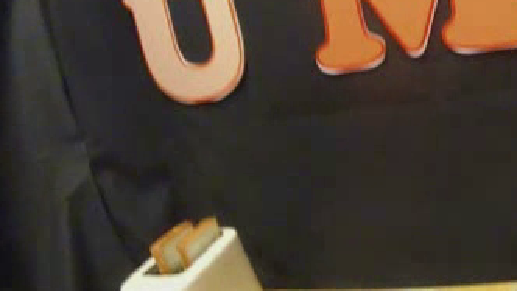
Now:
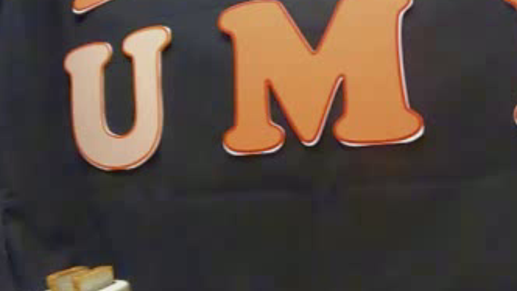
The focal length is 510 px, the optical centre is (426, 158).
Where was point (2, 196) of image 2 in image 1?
[87, 147]
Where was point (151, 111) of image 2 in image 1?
[229, 35]
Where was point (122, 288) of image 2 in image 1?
[230, 239]
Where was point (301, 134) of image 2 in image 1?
[405, 44]
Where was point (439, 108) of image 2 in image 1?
out of view
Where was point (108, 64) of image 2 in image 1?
out of view
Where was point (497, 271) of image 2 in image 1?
out of view
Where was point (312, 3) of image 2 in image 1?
out of view
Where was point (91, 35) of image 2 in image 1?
out of view
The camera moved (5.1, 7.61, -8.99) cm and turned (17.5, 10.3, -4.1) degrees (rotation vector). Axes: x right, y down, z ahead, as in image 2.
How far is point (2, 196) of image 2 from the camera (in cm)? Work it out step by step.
Match in image 1: (87, 147)
Lens distortion: too large to triangulate
Depth ≈ 84.8 cm
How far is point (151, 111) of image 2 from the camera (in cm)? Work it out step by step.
Match in image 1: (229, 35)
Lens distortion: too large to triangulate
Depth ≈ 84.1 cm
